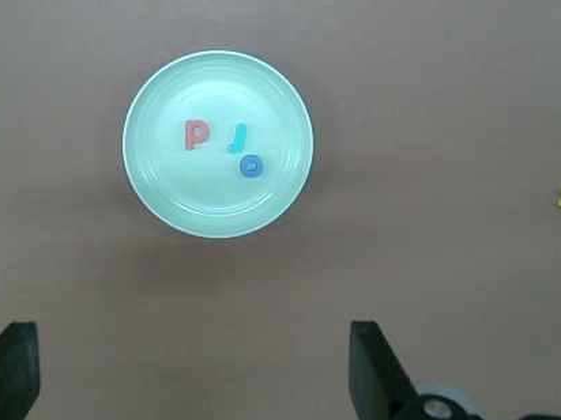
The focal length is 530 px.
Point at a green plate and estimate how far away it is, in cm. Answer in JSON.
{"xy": [217, 137], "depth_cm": 56.4}
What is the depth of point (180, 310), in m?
0.594
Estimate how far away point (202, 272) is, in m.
0.589
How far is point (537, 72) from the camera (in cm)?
57.7
